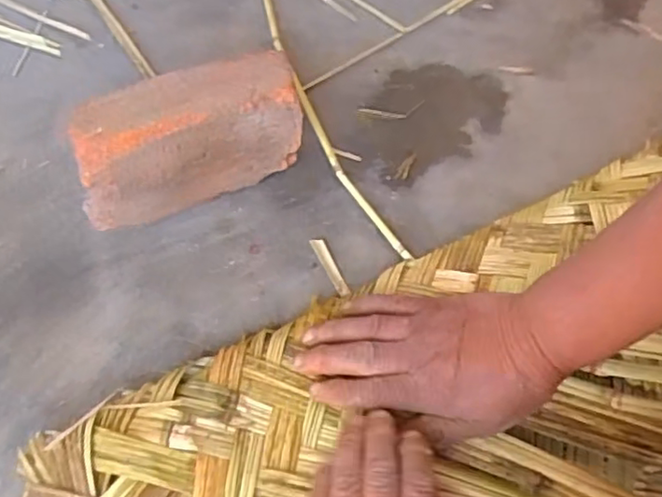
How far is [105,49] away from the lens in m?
0.546

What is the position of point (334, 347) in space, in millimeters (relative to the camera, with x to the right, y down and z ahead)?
(2, 66, 424)

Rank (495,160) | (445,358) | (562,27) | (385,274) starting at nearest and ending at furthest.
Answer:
1. (445,358)
2. (385,274)
3. (495,160)
4. (562,27)

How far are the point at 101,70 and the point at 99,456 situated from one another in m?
0.321

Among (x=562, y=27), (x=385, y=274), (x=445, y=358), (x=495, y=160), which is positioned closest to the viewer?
(x=445, y=358)

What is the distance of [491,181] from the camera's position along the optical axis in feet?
1.772

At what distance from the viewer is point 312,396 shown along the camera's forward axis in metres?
0.419

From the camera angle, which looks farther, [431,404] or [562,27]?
[562,27]

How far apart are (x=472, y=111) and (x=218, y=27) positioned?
0.793 feet

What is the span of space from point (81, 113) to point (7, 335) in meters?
0.169

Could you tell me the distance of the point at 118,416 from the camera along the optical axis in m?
0.407

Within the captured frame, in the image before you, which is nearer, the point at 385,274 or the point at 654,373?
the point at 654,373

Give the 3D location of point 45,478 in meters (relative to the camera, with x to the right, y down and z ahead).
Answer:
(-0.179, 0.145, 0.387)

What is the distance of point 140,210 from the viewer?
18.02 inches

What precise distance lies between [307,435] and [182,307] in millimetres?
131

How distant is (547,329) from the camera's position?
37.8 cm

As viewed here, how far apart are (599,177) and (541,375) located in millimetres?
207

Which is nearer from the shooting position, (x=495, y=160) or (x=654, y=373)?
(x=654, y=373)

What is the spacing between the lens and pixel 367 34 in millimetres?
590

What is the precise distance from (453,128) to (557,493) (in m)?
0.298

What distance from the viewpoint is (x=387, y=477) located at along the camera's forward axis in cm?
35.6

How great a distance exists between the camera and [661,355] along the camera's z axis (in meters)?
0.412

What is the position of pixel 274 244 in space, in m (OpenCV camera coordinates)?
(-0.045, -0.003, 0.493)
